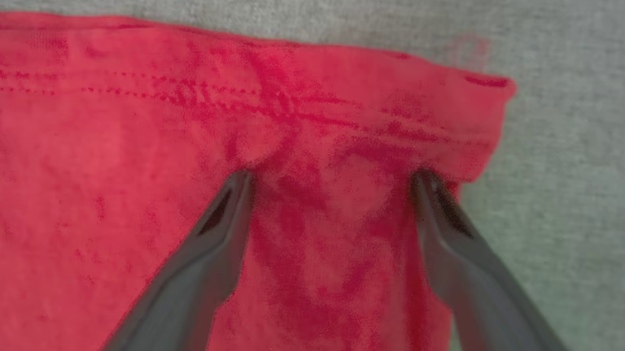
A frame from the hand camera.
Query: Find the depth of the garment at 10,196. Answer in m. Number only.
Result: 0.123
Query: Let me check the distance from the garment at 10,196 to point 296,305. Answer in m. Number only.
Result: 0.094
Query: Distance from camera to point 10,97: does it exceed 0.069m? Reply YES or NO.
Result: YES
